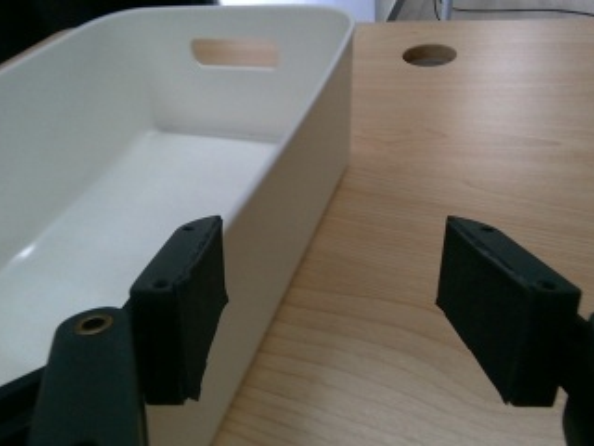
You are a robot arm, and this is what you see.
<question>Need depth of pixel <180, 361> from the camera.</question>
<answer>Around 7.1 cm</answer>
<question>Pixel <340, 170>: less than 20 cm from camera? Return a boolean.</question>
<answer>False</answer>
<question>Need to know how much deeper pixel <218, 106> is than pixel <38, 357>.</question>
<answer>Around 10.7 cm</answer>
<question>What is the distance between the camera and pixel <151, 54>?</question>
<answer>Around 30.7 cm</answer>
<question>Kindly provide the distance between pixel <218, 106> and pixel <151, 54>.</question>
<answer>Around 6.3 cm</answer>
